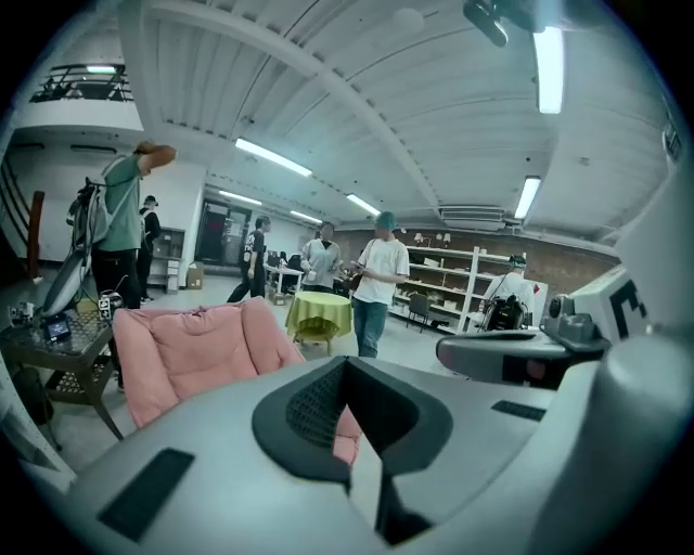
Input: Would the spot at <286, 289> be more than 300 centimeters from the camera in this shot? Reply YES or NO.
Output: YES
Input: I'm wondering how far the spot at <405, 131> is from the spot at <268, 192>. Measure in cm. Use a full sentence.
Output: The vector from the spot at <268, 192> to the spot at <405, 131> has a length of 401.1 centimeters.
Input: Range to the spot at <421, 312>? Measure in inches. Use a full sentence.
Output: The distance from the camera to the spot at <421, 312> is 125.1 inches.
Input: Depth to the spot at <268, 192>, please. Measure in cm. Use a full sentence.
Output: The range from the camera to the spot at <268, 192> is 417.9 centimeters.
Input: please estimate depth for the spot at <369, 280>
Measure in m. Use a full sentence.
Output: The spot at <369, 280> has a depth from the camera of 1.405 meters.
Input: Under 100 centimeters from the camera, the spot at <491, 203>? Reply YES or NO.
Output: NO
